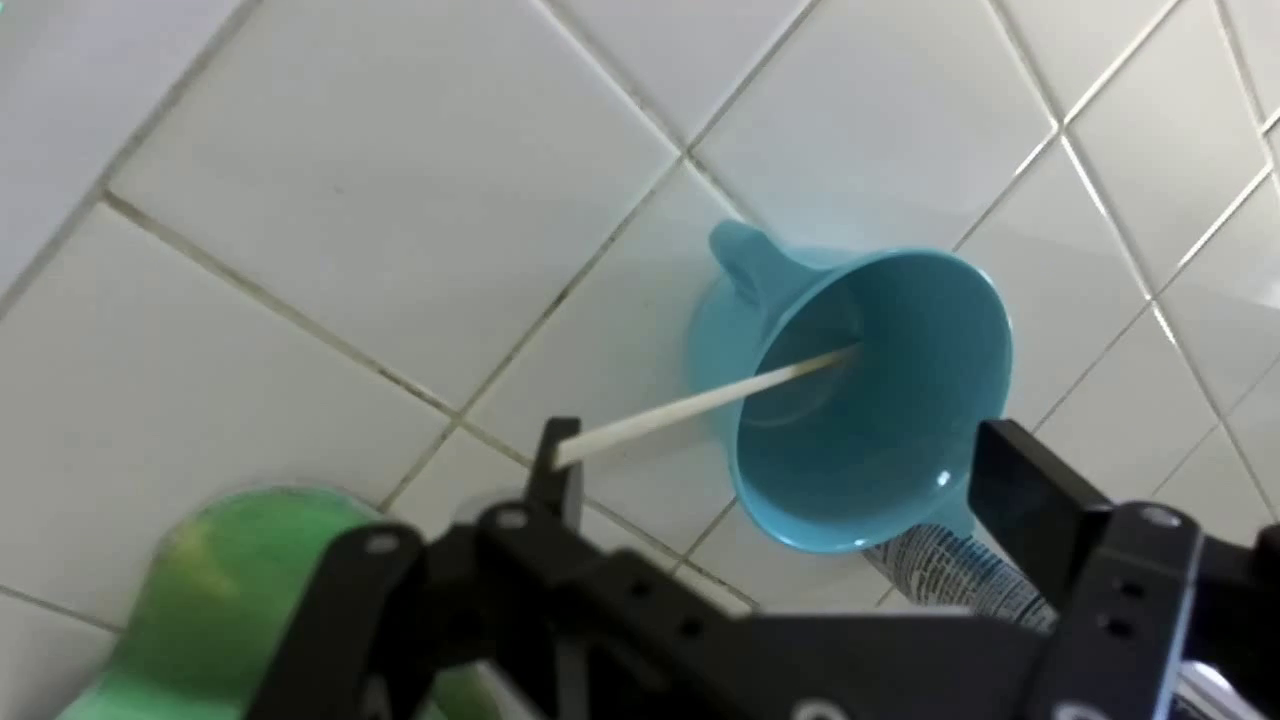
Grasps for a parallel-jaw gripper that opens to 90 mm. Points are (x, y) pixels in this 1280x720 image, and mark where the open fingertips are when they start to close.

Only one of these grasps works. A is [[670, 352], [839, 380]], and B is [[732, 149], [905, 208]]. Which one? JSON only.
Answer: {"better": "A", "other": "finger_hits_object"}

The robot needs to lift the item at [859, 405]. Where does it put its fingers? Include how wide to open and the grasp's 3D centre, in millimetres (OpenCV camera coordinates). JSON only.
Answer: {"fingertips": [[671, 304], [775, 413]], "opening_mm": 56, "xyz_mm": [26, 0, 225]}

